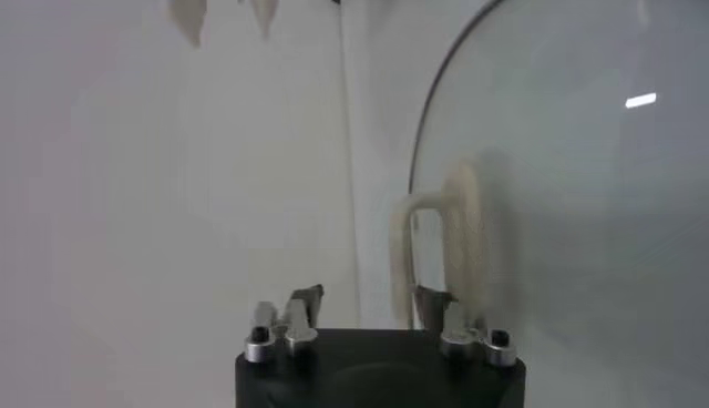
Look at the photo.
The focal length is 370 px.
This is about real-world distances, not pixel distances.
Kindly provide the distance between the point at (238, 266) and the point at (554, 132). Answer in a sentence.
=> The direct distance between the point at (238, 266) and the point at (554, 132) works out to 47.7 centimetres.
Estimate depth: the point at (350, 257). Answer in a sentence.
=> The point at (350, 257) is at a depth of 59.1 centimetres.
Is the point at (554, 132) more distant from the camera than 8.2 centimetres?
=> Yes
